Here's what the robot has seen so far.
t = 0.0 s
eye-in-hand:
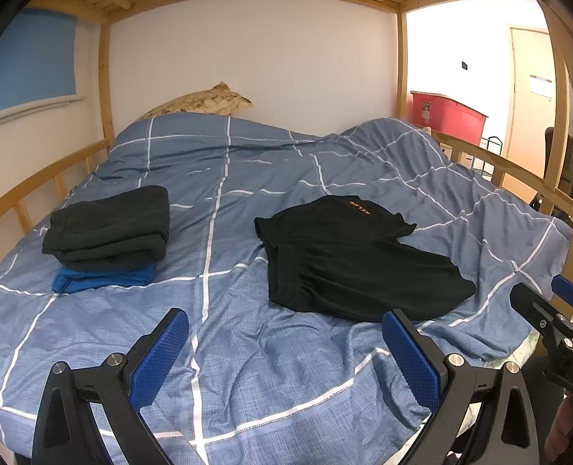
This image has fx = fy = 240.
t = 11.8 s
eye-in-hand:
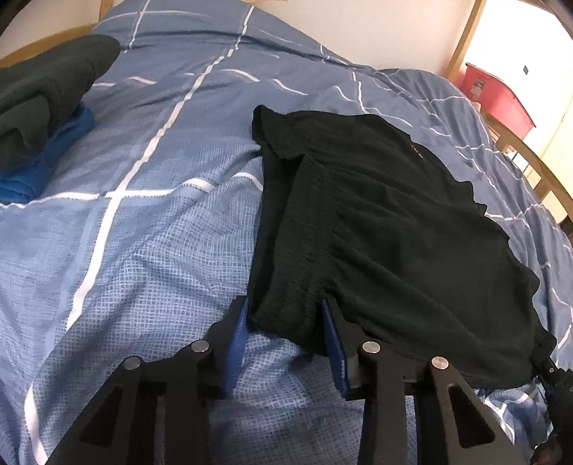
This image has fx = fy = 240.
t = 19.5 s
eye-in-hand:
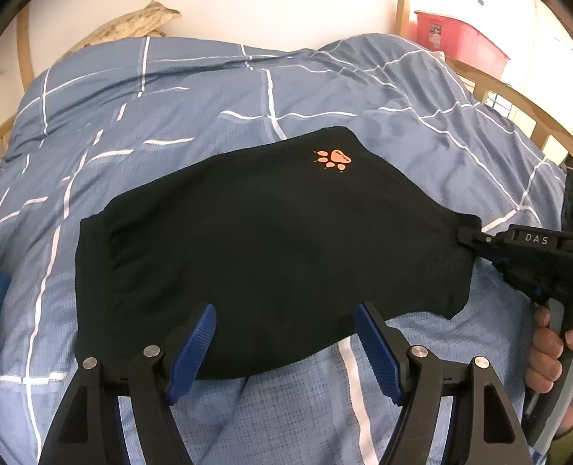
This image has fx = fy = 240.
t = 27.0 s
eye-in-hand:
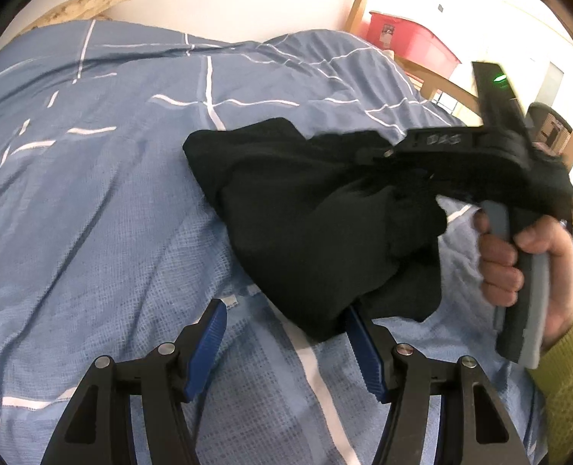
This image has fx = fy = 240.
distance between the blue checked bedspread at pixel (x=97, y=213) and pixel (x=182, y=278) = 100 millimeters
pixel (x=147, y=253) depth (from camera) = 130 millimeters
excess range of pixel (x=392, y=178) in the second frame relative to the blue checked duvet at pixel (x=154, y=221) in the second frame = 77 millimeters
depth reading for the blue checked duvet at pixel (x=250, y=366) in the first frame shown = 221 millimeters
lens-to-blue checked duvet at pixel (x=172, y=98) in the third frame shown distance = 340 millimeters
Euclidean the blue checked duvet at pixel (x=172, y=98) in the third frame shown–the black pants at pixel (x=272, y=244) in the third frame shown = 365 millimeters
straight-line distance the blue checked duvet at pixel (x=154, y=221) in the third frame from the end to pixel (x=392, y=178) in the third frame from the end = 202 millimeters
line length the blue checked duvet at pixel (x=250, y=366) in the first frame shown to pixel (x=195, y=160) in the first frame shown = 838 millimeters
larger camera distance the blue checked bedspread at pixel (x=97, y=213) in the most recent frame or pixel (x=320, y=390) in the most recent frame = The blue checked bedspread at pixel (x=97, y=213) in the most recent frame
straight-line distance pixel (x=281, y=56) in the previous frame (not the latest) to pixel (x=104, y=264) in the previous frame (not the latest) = 869 millimeters
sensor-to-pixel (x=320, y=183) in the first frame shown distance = 707 millimeters
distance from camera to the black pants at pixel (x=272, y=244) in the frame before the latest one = 166 millimeters
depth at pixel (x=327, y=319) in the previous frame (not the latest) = 136 millimeters
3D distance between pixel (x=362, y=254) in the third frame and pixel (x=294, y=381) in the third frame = 100 millimeters
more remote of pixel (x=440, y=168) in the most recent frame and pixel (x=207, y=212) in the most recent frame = Pixel (x=207, y=212) in the most recent frame
